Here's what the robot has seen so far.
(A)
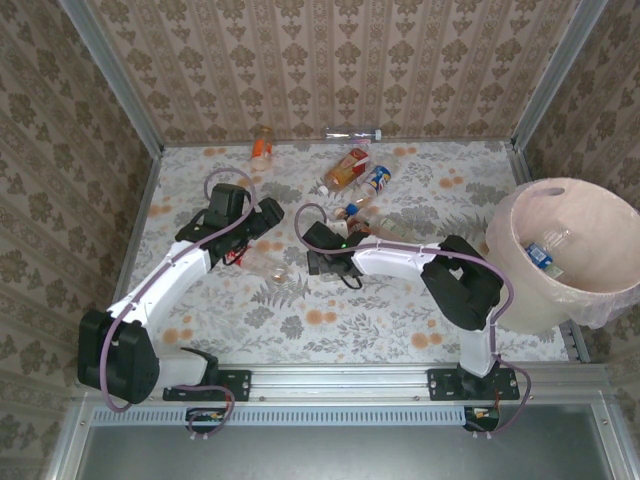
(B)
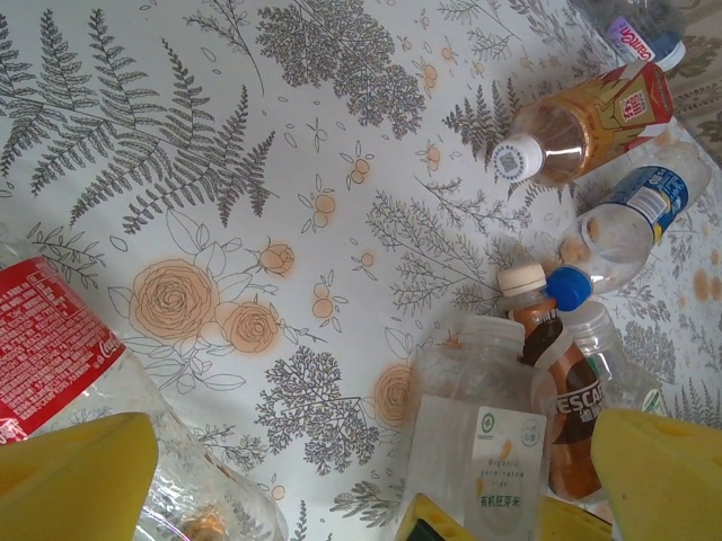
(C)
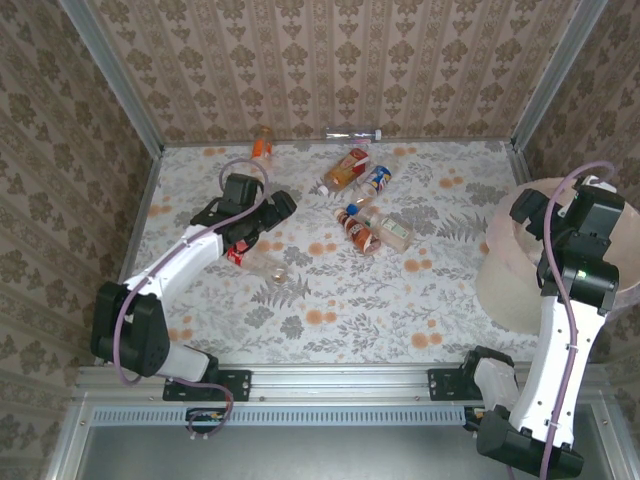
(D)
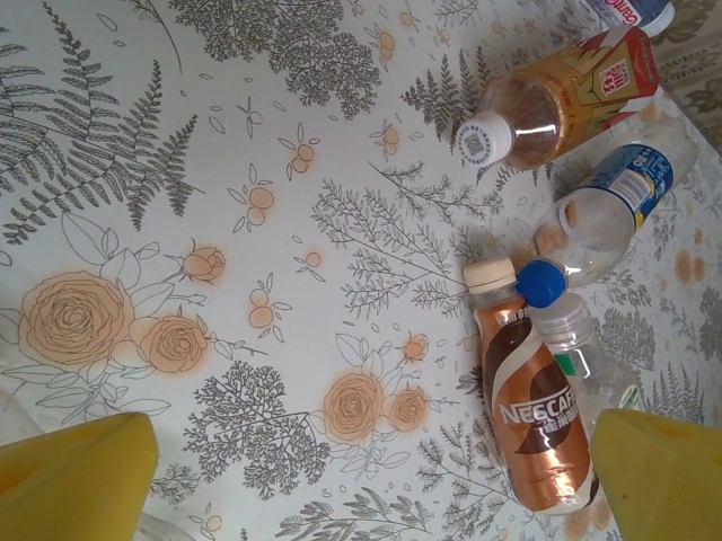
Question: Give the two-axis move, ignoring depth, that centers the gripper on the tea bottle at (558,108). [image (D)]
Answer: Move 11.5 centimeters to the right and 4.6 centimeters up.

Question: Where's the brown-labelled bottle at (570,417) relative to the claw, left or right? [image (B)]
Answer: For the brown-labelled bottle at (570,417), it's right.

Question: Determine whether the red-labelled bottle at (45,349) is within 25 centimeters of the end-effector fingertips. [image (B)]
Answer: Yes

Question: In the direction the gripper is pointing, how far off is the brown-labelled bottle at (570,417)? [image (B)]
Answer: That'd be 14.8 centimeters.

